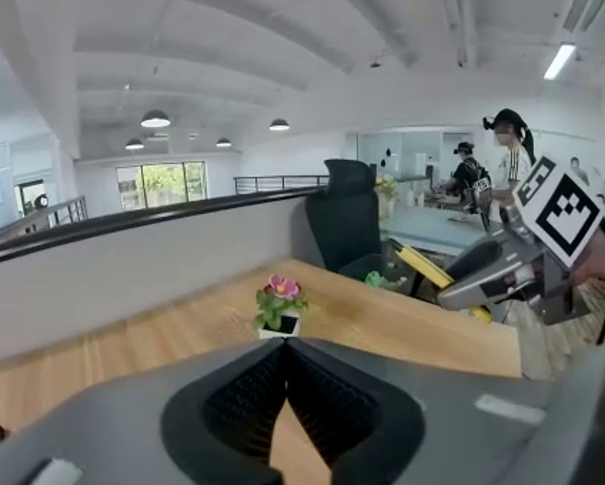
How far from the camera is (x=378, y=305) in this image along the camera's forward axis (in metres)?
0.559

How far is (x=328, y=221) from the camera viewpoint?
3.055ft

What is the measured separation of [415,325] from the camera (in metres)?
0.471

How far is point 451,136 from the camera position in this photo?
438.5 cm

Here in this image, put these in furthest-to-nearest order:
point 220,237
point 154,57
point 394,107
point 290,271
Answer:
point 394,107
point 154,57
point 290,271
point 220,237

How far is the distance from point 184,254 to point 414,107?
223.02 inches

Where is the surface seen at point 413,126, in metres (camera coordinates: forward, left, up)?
(4.396, -2.625, 2.699)

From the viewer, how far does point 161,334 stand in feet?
1.394

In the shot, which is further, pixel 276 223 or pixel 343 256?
pixel 343 256

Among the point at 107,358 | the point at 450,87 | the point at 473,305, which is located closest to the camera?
the point at 473,305

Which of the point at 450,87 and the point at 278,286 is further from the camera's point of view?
the point at 450,87

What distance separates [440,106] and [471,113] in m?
0.709

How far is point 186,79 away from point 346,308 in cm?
581.7

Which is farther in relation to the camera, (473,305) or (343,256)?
(343,256)

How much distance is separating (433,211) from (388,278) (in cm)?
113.5

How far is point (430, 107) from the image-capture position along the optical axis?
4034mm

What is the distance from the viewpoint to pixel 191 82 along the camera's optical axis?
3979 millimetres

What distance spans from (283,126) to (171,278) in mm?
5405

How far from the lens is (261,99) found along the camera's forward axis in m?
5.473

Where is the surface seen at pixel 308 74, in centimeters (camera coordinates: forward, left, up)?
(470.5, -22.5, 434.0)

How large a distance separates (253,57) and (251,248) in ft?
16.601

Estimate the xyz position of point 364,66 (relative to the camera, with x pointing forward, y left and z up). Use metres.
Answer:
(4.267, -1.580, 4.276)

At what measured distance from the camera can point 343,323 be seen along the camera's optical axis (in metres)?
0.497
